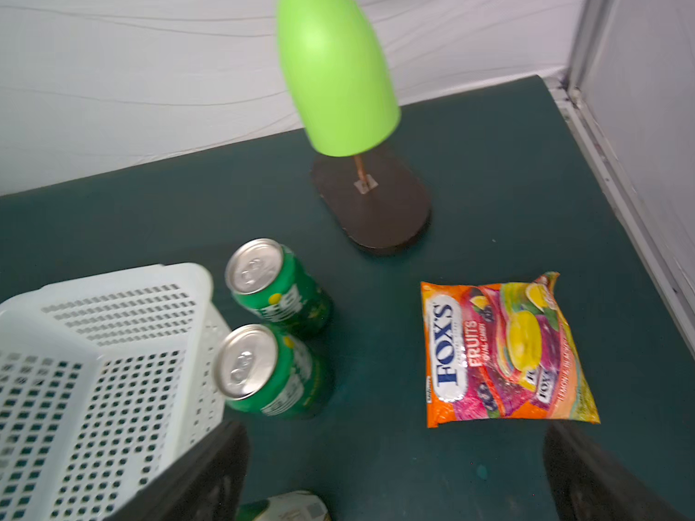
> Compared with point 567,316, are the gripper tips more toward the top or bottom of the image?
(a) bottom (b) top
(a)
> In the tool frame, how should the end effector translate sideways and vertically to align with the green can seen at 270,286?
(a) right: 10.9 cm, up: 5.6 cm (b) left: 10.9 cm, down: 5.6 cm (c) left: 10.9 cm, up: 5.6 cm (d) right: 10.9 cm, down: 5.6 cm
(b)
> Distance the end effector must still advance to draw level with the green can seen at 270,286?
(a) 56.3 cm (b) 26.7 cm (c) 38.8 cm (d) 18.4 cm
(d)
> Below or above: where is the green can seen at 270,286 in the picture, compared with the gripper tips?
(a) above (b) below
(a)
